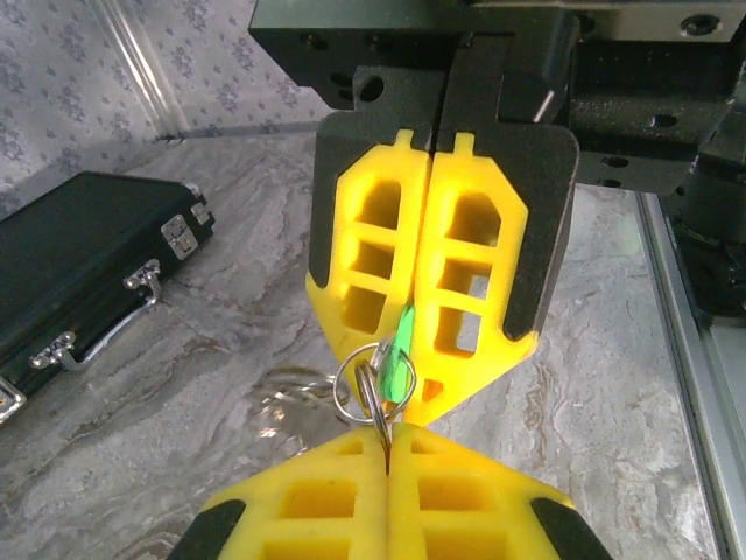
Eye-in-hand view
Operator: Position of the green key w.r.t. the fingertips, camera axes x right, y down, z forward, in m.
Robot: (0.002, -0.017, 0.004)
